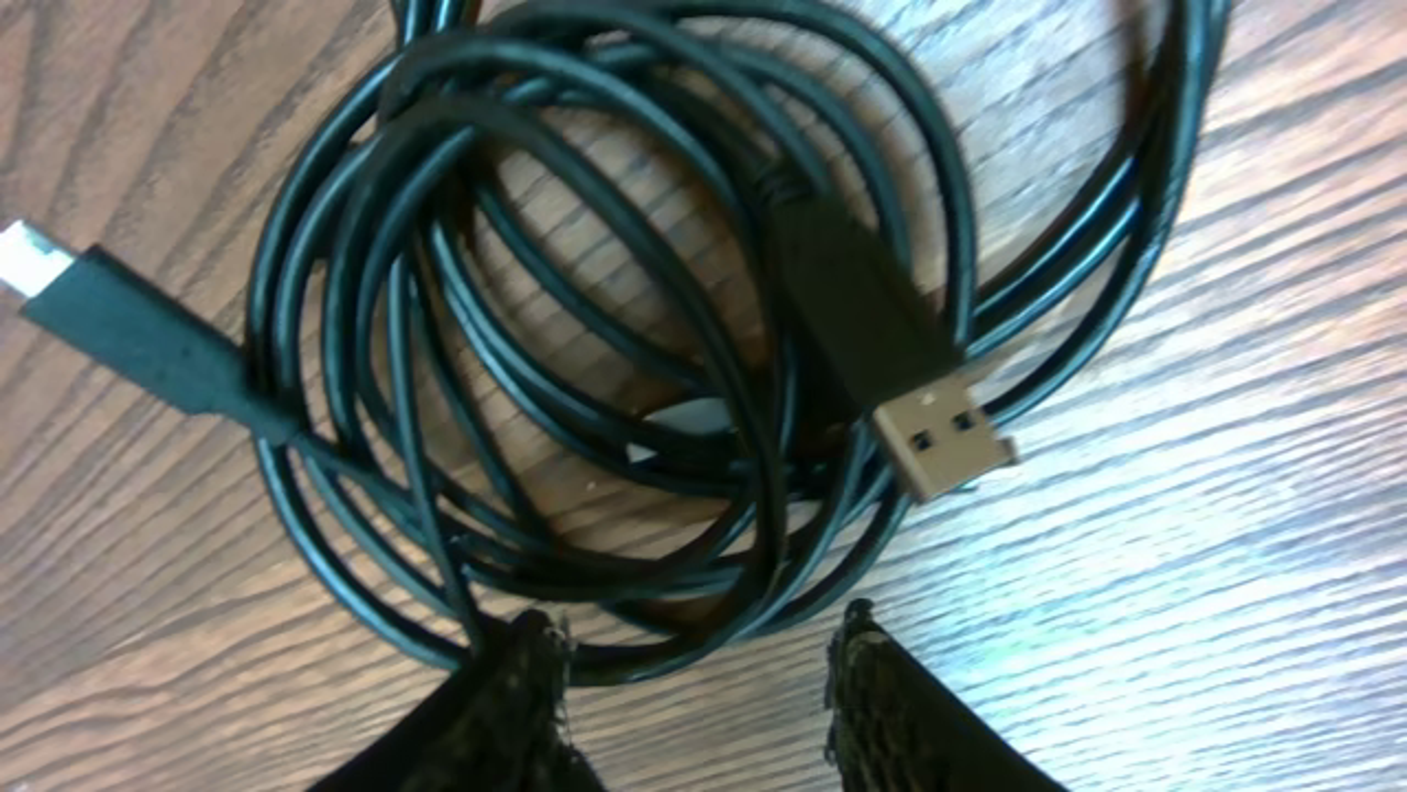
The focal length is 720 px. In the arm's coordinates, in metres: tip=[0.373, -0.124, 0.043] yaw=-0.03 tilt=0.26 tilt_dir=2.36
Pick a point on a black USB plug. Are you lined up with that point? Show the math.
Black USB plug: at (862, 311)
Where the gripper would land: (735, 540)
Gap right in the picture ~ 0.019 m
Gap up in the picture ~ 0.044 m
Picture right, in the arm's axes = (cos(yaw), sin(yaw)) = (cos(-0.03), sin(-0.03)) = (1.000, -0.030)
Picture up, in the arm's axes = (-sin(yaw), cos(yaw)) = (0.030, 1.000)
Move = gap right * picture right + gap up * picture up = 0.019 * (1.000, -0.030) + 0.044 * (0.030, 1.000) = (0.020, 0.043) m
Target = tip + move = (0.373, -0.124) + (0.020, 0.043) = (0.393, -0.081) m
Length of the move = sqrt(0.020**2 + 0.043**2) = 0.047 m
Lined up (within 0.02 m)? 0.047 >= 0.02, so no
